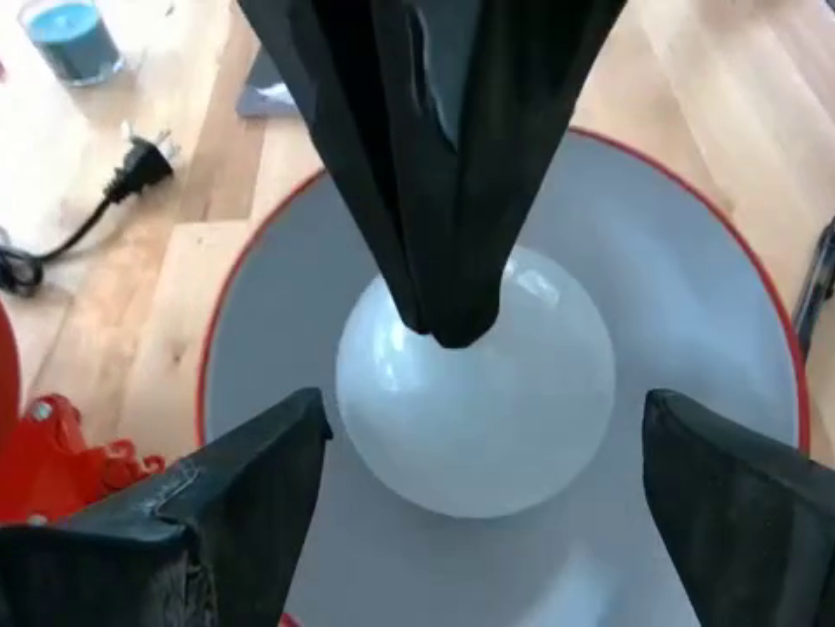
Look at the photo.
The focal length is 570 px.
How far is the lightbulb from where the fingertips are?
6 mm
